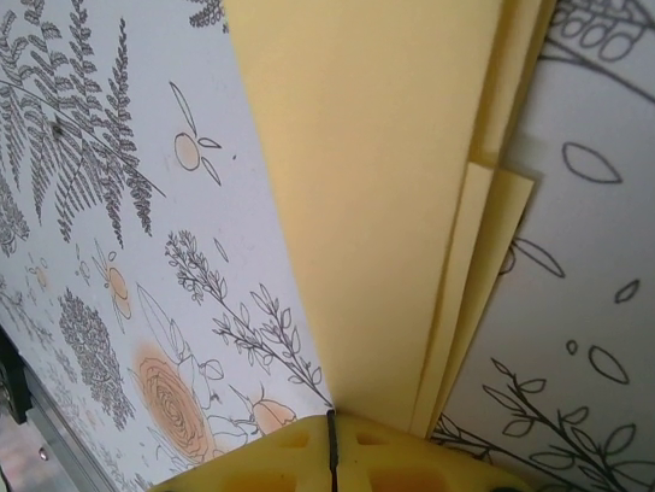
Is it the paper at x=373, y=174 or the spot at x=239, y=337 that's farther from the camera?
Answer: The spot at x=239, y=337.
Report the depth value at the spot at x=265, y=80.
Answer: Approx. 7.4 cm.
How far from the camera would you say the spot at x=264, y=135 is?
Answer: Approx. 7.8 cm.
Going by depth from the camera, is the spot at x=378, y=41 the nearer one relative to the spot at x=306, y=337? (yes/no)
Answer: Yes.
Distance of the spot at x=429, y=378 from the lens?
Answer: Approx. 7.2 cm.
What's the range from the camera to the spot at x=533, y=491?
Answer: Approx. 6.7 cm.
